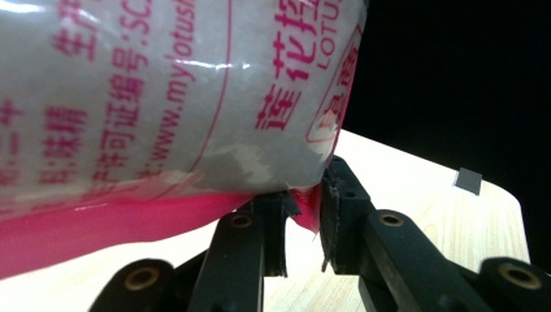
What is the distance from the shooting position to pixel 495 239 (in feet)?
0.684

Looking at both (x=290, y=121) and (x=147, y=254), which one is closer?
(x=290, y=121)

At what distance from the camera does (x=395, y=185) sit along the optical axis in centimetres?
25.5

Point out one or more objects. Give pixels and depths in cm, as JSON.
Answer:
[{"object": "bag", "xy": [169, 98], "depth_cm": 5.0}]

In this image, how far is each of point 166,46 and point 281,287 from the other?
14.2 centimetres

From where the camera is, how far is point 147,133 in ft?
0.167

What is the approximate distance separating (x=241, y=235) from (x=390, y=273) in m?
0.034

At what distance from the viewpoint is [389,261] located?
59mm

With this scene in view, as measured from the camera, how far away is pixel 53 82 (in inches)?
1.62

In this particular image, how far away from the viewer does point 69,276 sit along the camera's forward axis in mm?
144

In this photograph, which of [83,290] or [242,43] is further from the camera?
[83,290]

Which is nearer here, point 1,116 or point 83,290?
point 1,116

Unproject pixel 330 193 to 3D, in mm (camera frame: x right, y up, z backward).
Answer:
(16, -11, -82)

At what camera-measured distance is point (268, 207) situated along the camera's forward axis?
7.9 cm

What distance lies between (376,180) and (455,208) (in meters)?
0.067

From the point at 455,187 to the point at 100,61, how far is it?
11.73 inches

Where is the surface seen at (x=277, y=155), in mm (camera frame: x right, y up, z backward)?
(0, 0, -71)

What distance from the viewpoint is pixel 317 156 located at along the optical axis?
8.0 cm
